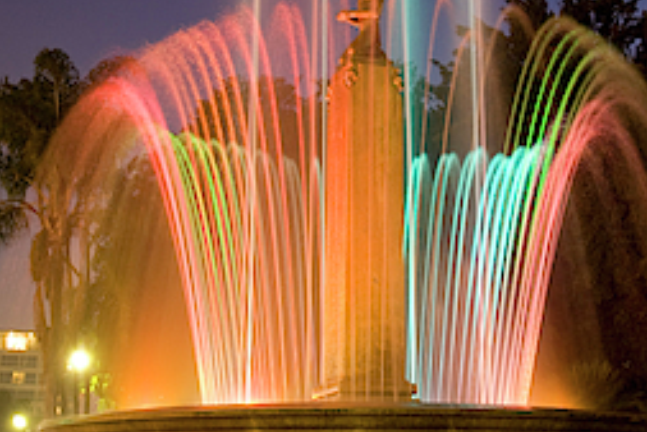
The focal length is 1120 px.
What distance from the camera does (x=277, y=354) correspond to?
100ft

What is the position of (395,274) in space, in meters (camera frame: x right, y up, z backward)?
(0.78, -0.63, -12.20)

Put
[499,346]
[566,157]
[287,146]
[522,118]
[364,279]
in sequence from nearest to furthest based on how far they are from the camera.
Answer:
[364,279], [499,346], [566,157], [522,118], [287,146]

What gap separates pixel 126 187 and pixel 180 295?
4.02m

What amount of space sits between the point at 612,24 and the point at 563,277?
930 cm

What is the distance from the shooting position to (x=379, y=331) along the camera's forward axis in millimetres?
12068

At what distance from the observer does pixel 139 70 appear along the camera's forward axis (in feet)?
107

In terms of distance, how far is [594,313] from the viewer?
31116mm

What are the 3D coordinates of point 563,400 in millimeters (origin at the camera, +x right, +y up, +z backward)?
(6237, -4749, -29264)

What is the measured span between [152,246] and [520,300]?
49.5 feet

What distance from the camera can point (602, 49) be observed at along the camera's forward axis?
34.6m

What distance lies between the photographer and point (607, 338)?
30990 millimetres

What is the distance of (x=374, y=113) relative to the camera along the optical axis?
1243cm

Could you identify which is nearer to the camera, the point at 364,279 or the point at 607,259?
the point at 364,279

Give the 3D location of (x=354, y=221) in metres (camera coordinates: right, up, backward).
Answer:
(0.34, -0.05, -12.26)

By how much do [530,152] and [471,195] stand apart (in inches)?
106

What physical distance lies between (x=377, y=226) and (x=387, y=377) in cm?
161

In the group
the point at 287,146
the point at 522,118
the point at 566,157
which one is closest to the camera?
the point at 566,157

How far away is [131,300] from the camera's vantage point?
3771 cm

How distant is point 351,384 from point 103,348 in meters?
28.2

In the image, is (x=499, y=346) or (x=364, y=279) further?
(x=499, y=346)

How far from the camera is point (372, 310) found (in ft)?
39.7

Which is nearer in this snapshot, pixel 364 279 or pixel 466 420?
pixel 466 420
